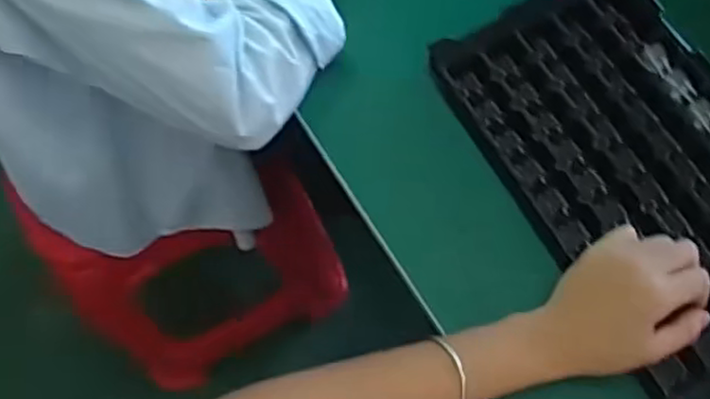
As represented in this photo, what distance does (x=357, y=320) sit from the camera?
1.30 m

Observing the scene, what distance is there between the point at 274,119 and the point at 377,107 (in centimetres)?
10.3

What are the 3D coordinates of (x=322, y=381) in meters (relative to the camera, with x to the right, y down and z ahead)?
(-0.021, 0.123, 0.453)

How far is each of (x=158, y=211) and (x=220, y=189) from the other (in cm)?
7.3

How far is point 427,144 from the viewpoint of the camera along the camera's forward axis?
611mm

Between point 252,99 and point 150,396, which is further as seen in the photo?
point 150,396

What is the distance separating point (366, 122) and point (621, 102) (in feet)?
0.74

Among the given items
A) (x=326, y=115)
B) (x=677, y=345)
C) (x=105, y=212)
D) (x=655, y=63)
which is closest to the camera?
(x=677, y=345)

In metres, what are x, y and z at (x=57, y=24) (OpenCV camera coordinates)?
(-0.202, -0.118, 0.508)

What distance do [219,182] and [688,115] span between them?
0.50m

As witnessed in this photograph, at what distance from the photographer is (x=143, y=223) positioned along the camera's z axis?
81.1 cm

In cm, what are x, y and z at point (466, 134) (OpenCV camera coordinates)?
(9.9, -5.6, 59.8)

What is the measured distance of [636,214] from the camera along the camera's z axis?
52.3 centimetres

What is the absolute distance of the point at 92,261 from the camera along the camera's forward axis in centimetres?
93.2

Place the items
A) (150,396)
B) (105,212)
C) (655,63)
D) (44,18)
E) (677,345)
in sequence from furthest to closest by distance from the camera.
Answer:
(150,396) → (105,212) → (655,63) → (44,18) → (677,345)

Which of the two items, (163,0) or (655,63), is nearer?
(163,0)

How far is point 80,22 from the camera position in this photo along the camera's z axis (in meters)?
0.50

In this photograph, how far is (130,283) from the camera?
1.00m

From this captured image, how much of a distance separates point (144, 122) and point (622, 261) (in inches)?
18.51

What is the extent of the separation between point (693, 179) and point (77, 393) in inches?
42.70

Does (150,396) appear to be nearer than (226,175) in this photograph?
No

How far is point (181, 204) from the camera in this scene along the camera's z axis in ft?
2.66

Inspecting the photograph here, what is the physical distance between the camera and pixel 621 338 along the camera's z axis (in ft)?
1.50
